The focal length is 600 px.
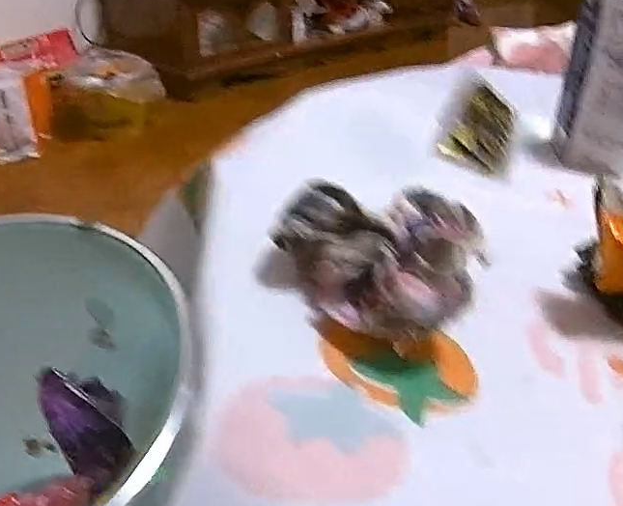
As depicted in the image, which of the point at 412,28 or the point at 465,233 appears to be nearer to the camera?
the point at 465,233

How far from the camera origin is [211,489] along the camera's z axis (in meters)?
0.180

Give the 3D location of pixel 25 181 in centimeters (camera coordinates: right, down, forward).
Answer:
(-74.0, -21.8, 145.8)

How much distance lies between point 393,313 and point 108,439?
0.206 meters

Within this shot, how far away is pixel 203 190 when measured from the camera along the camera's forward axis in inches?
13.62

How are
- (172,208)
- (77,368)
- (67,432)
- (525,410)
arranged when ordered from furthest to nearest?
(172,208)
(77,368)
(67,432)
(525,410)

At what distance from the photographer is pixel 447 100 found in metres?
0.418

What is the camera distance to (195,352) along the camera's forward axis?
0.750 feet

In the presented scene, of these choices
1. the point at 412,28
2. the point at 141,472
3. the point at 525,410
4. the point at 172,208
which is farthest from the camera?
the point at 412,28

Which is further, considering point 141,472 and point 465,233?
point 465,233

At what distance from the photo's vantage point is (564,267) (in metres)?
0.299

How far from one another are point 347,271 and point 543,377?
0.311ft

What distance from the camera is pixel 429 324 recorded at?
21.8 cm

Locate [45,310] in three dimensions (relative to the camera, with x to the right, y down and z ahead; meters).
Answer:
(-0.157, 0.031, 0.330)

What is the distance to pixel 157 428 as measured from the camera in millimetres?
204

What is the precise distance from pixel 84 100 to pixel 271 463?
1565 mm

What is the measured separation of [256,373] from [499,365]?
0.102 meters

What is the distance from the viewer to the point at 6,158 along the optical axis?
1534 mm

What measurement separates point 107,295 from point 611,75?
35.8 centimetres

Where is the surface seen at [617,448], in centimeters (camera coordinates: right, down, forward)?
(13.1, 6.9, 21.4)

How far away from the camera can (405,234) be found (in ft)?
0.809

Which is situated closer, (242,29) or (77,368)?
(77,368)

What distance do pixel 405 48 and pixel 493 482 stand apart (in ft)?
8.129
